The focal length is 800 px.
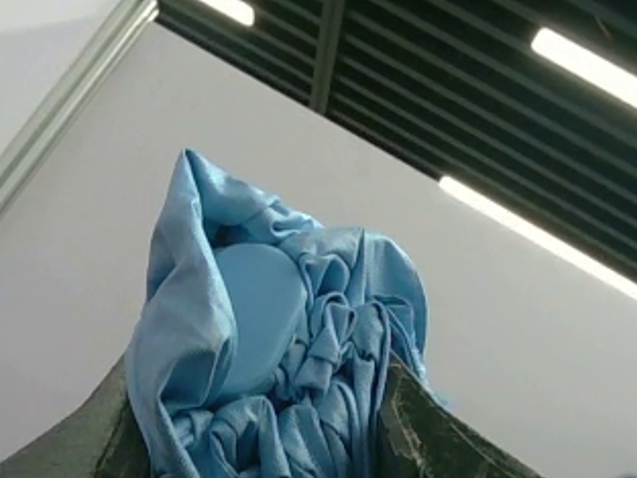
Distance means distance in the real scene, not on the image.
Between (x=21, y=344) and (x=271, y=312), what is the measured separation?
77.5 centimetres

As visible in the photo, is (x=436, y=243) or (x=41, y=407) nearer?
(x=41, y=407)

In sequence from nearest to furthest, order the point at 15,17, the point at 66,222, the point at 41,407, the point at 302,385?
the point at 302,385 < the point at 15,17 < the point at 41,407 < the point at 66,222

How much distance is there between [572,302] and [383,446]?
32.66 inches

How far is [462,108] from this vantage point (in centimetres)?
260.9

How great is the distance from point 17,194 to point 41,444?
2.694 feet

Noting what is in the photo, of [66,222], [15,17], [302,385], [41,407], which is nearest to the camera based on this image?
[302,385]

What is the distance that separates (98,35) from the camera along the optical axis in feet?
2.912

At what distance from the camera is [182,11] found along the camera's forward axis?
9.356 feet

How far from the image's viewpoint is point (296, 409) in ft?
0.320

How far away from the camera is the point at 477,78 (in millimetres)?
2475

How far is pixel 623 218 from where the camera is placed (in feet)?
8.655

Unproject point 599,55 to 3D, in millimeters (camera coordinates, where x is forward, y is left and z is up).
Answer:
(2218, -762, 497)

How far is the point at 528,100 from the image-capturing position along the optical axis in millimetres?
2457

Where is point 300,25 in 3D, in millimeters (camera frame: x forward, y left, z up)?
(2687, 63, 710)

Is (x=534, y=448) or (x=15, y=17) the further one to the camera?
(x=534, y=448)

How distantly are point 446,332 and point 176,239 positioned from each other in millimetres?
781

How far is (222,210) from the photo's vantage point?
0.106m

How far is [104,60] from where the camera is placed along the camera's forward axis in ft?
2.917

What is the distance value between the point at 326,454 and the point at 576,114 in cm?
246.4

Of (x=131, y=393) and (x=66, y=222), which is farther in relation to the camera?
(x=66, y=222)

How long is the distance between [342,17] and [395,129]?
47.7 centimetres

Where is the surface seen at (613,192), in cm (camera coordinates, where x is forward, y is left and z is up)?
(257.7, -93.4, 14.7)
